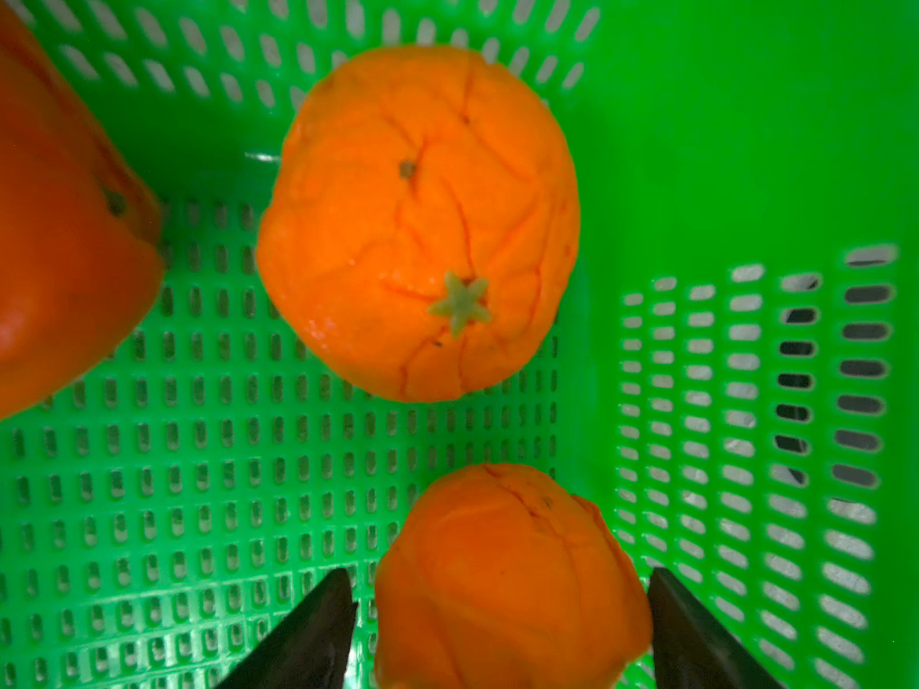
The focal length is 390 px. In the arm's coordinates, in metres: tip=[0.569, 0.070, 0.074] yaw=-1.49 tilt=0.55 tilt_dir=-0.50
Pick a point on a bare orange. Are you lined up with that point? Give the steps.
Bare orange: at (514, 525)
Spot straight below the gripper: (496, 586)
Offset right in the image ≈ 0.000 m
Offset up in the image ≈ 0.017 m
Image right, in the arm's axes = (cos(yaw), sin(yaw)) = (cos(-1.49), sin(-1.49)) = (0.081, -0.997)
Image up, in the arm's axes = (-sin(yaw), cos(yaw)) = (0.997, 0.081)
Move = offset right × image right + offset up × image up = 0.000 × (0.081, -0.997) + 0.017 × (0.997, 0.081) = (0.017, 0.001) m
Goal = tip + move = (0.569, 0.070) + (0.017, 0.001) = (0.586, 0.071) m
Length of the move = √(0.017² + 0.001²) = 0.017 m
Lined up (within 0.02 m)? 0.017 < 0.02, so yes
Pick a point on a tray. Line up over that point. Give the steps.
Tray: at (735, 148)
Spot straight below the gripper: (496, 586)
Offset right in the image ≈ 0.049 m
Offset up in the image ≈ 0.096 m
Image right, in the arm's axes = (cos(yaw), sin(yaw)) = (cos(-1.49), sin(-1.49)) = (0.081, -0.997)
Image up, in the arm's axes = (-sin(yaw), cos(yaw)) = (0.997, 0.081)
Move = offset right × image right + offset up × image up = 0.049 × (0.081, -0.997) + 0.096 × (0.997, 0.081) = (0.100, -0.041) m
Goal = tip + move = (0.569, 0.070) + (0.100, -0.041) = (0.669, 0.029) m
Length of the move = √(0.100² + (-0.041)²) = 0.108 m
Already lined up (within 0.02 m)? 0.108 ≥ 0.02, so no
